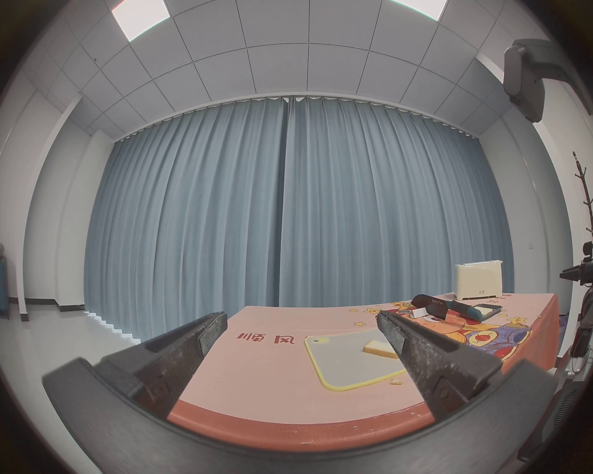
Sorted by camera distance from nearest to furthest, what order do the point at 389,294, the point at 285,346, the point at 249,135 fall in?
the point at 285,346, the point at 389,294, the point at 249,135

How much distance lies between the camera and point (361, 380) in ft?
0.610

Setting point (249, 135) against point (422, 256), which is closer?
point (422, 256)

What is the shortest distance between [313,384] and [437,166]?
2.182m

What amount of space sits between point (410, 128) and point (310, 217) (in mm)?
1715

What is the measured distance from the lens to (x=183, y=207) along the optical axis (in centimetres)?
130.2

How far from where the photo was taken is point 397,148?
1.391 meters

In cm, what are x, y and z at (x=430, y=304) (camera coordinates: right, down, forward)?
(44.3, 22.5, 41.5)

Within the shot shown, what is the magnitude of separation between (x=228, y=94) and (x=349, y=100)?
148.4cm

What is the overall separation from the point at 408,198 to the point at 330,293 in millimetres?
1112

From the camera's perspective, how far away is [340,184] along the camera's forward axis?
4.318 ft

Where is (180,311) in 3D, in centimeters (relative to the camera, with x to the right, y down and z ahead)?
(-98.1, 63.3, 111.5)

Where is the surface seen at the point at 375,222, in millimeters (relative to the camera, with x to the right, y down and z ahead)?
(644, -123, 1242)

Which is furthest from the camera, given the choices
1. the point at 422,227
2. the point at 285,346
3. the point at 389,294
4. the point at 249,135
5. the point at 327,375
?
the point at 249,135

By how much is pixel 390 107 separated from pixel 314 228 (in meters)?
1.949

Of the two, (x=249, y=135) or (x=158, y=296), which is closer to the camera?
(x=158, y=296)

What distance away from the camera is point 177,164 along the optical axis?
139.7cm

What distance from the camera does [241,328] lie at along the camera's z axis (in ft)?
1.352

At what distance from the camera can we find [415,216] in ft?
4.109

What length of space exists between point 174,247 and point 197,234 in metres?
0.268

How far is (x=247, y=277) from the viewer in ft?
3.860

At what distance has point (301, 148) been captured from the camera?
1.386m

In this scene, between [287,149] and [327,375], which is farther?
[287,149]
